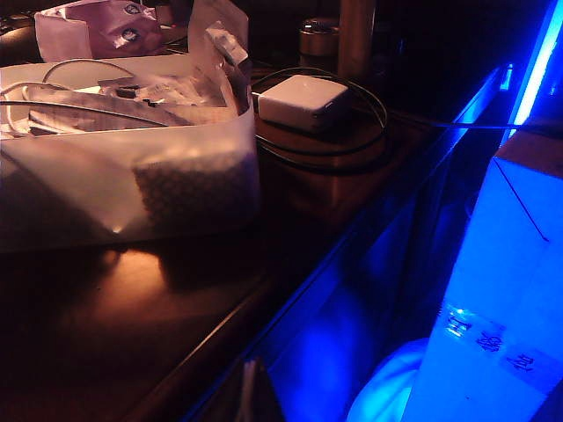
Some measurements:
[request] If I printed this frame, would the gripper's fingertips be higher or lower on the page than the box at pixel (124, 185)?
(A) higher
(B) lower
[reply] (B) lower
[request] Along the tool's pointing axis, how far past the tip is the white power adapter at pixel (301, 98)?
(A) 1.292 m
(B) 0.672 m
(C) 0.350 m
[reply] (C) 0.350 m
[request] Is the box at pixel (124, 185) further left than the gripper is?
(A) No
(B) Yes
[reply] (B) Yes
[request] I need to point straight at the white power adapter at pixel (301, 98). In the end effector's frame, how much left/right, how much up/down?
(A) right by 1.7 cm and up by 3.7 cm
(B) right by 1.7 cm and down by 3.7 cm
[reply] (B) right by 1.7 cm and down by 3.7 cm
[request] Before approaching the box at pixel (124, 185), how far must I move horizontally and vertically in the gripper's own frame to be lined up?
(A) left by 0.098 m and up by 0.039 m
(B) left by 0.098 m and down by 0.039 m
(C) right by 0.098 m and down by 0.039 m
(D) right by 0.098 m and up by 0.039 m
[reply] (B) left by 0.098 m and down by 0.039 m
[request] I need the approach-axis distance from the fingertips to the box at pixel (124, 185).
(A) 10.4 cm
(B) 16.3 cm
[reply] (B) 16.3 cm
